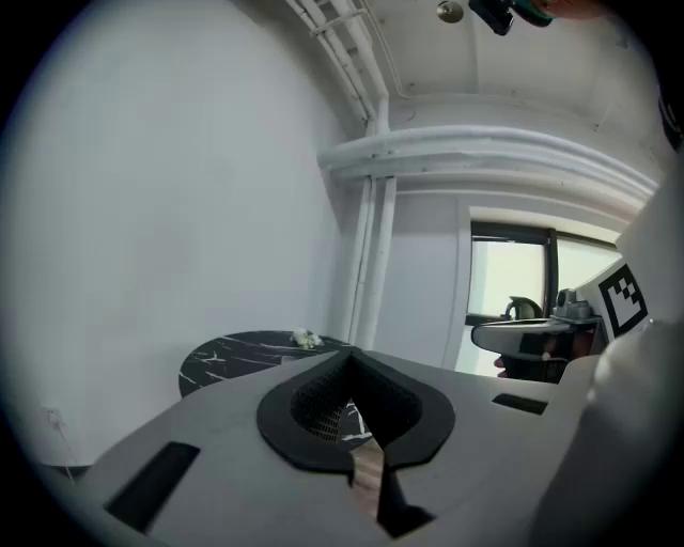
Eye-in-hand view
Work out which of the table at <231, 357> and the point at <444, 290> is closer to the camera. table at <231, 357>
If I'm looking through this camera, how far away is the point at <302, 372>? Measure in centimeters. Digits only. 7.6
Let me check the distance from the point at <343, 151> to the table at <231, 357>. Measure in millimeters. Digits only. 1338
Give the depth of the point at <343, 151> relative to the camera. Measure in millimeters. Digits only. 975
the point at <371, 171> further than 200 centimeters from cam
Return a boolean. False
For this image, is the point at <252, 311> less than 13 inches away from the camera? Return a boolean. False
